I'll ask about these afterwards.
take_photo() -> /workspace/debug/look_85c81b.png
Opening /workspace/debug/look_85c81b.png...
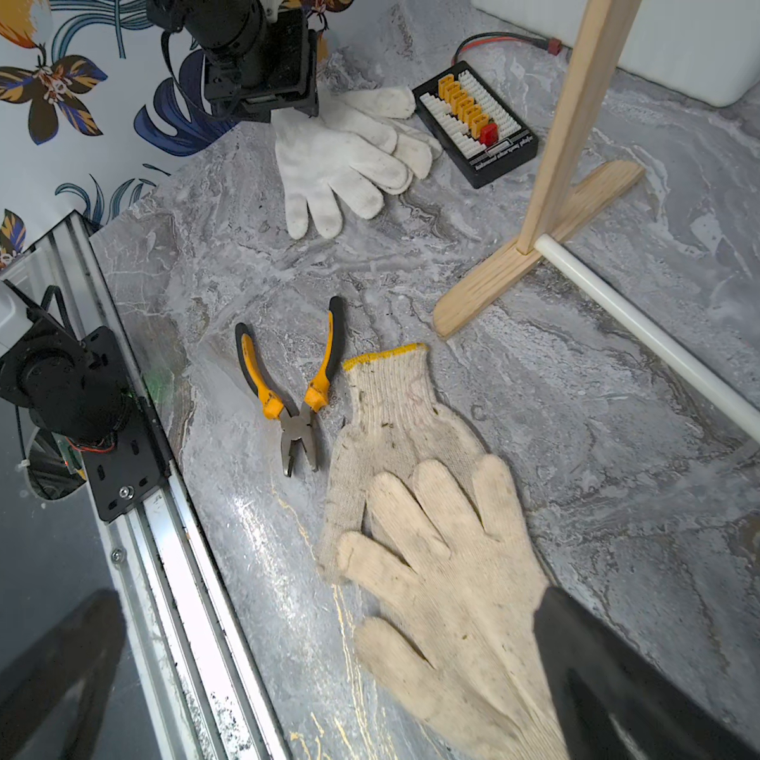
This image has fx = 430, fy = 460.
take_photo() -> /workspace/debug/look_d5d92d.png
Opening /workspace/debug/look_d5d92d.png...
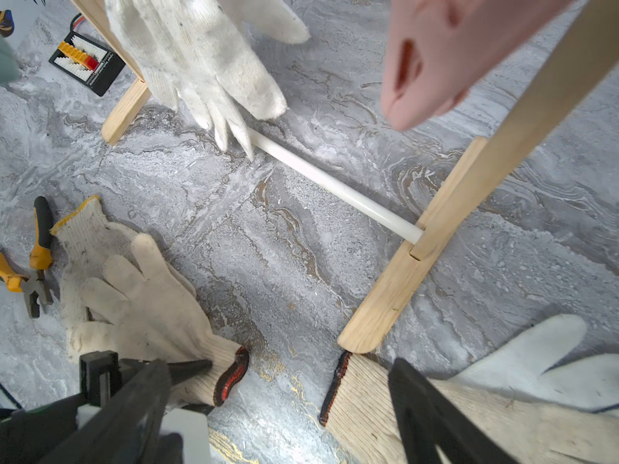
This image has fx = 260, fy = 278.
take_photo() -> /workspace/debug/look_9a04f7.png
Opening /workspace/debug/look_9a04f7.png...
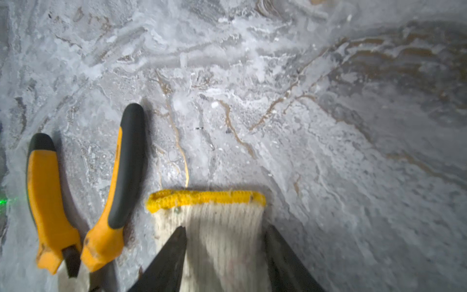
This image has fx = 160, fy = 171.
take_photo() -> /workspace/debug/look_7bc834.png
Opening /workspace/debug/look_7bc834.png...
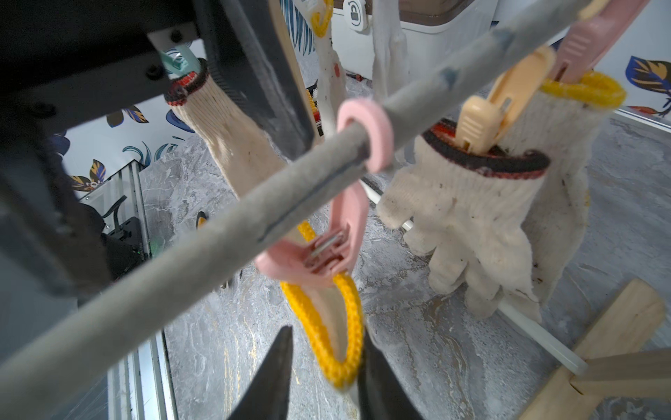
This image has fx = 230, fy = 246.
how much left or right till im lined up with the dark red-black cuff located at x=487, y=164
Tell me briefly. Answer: 7.9 cm to the right, more or less.
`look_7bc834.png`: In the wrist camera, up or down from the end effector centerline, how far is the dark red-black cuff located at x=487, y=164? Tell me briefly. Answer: 5.3 cm up relative to the gripper axis.
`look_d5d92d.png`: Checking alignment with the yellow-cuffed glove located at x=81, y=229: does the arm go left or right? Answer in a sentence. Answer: I'm going with left.
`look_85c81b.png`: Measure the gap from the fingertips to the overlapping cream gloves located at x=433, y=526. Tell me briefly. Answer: 24.2 cm away.
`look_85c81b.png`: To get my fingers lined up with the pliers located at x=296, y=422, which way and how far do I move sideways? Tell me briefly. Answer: 3.3 cm to the left or so.
